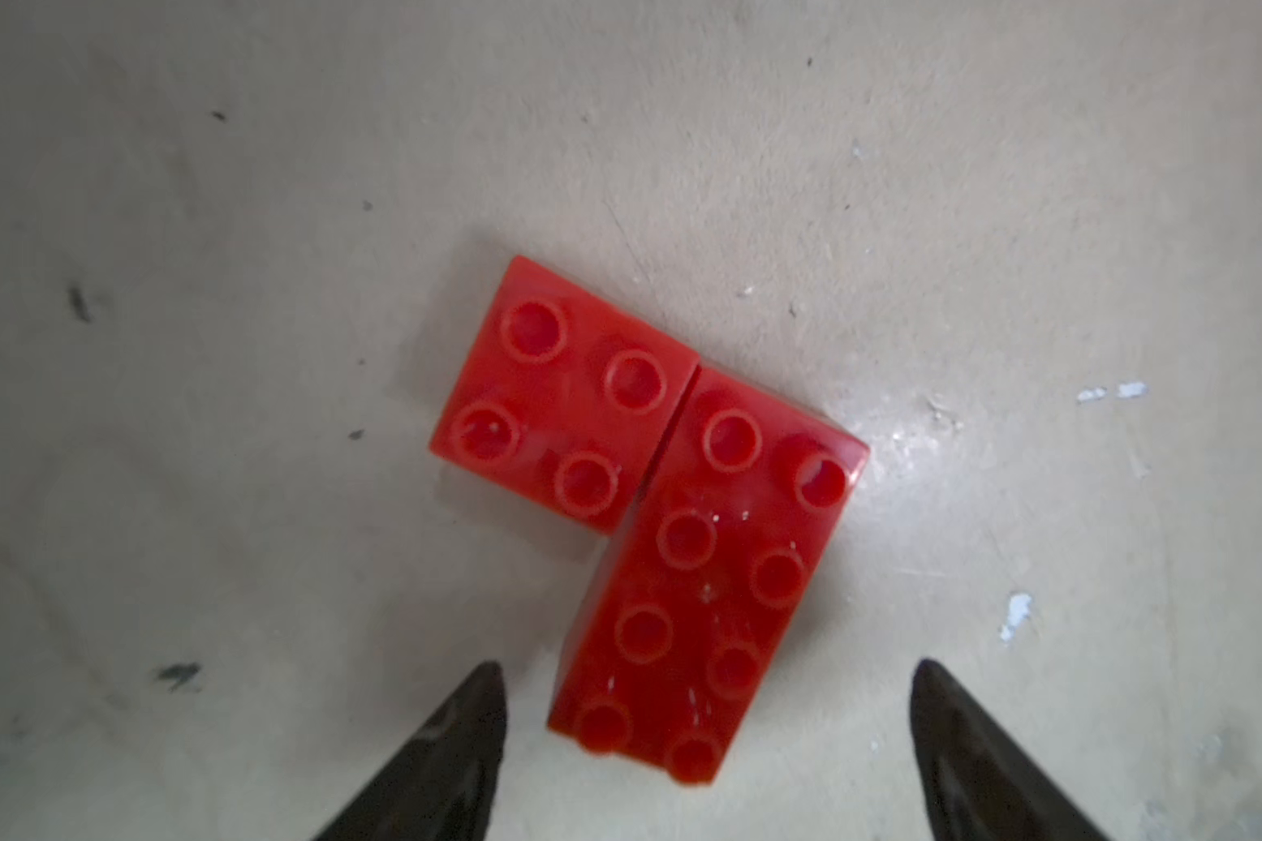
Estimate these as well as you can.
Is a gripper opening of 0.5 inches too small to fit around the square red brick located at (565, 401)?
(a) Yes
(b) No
(a) Yes
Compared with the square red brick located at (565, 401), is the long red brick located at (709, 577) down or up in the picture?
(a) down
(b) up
(a) down
